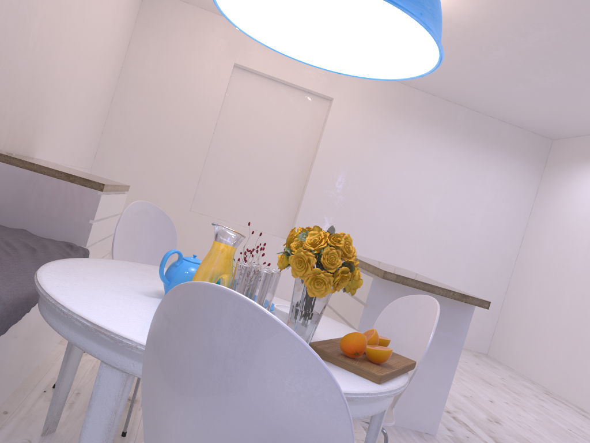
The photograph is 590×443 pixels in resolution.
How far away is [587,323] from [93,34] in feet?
17.9

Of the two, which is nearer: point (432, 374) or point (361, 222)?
point (432, 374)

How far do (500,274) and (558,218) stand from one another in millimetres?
1006

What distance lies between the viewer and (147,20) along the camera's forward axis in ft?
18.6

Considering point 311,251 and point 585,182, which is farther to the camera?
point 585,182

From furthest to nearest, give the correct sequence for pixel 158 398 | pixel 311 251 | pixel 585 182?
1. pixel 585 182
2. pixel 311 251
3. pixel 158 398

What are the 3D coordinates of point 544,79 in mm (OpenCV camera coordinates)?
(2382, -1354, 4872)

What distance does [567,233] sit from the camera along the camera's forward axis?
592cm

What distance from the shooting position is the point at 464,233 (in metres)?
6.52

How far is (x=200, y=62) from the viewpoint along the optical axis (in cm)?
580

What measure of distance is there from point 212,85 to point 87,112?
60.8 inches

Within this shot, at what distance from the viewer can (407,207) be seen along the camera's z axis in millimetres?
6361

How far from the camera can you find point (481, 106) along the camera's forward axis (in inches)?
244

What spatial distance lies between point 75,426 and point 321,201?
4.53 m

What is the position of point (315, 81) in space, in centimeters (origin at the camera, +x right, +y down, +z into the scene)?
(24, -166, 605)

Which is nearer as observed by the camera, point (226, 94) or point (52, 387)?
point (52, 387)

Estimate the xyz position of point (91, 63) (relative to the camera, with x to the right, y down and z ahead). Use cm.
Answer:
(-177, -138, 446)

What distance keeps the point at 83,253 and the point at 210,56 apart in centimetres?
377

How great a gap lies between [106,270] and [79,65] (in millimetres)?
3053

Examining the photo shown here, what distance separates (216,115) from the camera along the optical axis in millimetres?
5870

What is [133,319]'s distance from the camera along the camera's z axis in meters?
1.21

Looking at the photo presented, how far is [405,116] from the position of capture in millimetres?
6285

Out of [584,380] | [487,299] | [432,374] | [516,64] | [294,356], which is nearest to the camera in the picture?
[294,356]
